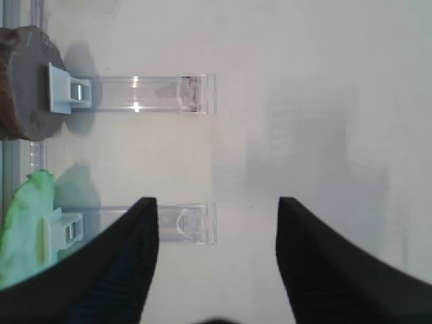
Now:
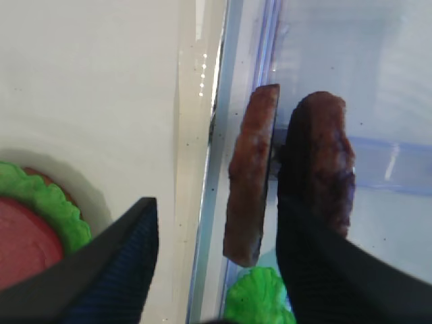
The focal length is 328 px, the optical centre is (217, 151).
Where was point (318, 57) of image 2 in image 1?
[69, 29]
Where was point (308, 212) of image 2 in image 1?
on the gripper
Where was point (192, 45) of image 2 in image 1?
out of view
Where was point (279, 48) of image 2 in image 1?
[45, 26]
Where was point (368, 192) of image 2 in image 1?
[123, 115]
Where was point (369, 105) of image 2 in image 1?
[108, 56]
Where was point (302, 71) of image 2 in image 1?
[62, 38]
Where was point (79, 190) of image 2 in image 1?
out of view
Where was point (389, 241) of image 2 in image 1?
[147, 151]
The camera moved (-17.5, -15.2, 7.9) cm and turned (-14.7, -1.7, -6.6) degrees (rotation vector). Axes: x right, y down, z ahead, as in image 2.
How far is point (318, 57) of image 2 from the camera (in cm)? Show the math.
Same point in image 1: (69, 29)
Lens distortion: small
Without the rotation = (69, 29) rotated by (14.7, 1.7, 6.6) degrees = (81, -96)
Parallax in x = 81 − 318 = -237 px
Pixels from centre = 81 − 217 = -136 px
Depth = (focal length × move right − pixels from centre × move ahead) / parallax = (328 × (-17.5) − (-136) × 7.9) / (-237) = (-5740 − (-1074.4)) / (-237) = -4665.6 / (-237) = 19.7 cm
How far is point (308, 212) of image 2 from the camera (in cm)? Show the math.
Same point in image 1: it moves with the camera, so can't triangulate
Depth by eye ≈ 10.4 cm
